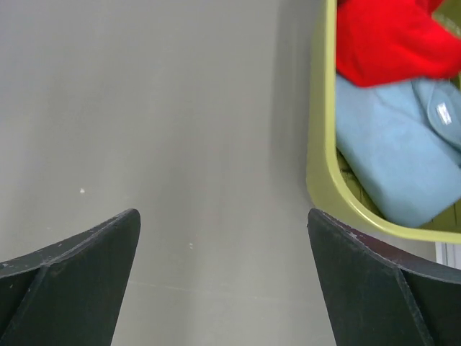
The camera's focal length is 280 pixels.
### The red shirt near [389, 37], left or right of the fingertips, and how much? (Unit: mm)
Around 200 mm to the right.

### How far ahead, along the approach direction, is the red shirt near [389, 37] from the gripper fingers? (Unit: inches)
Approx. 10.6 in.

